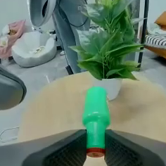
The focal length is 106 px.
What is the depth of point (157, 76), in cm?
127.8
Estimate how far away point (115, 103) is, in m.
0.338
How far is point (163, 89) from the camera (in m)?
1.063
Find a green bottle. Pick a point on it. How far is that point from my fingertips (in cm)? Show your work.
Where the fingertips would meet: at (89, 129), depth ≈ 10.7 cm
Green bottle: at (95, 110), depth ≈ 12.3 cm
Ahead = object depth − fingertip depth = 12.3 − 10.7 = 1.6 cm
Right of the fingertips ≈ 0.6 cm
Down from the fingertips ≈ -1.6 cm
Straight-line distance = √(ahead² + right² + down²) = √(1.6² + 0.6² + (-1.6)²) = 2.3 cm
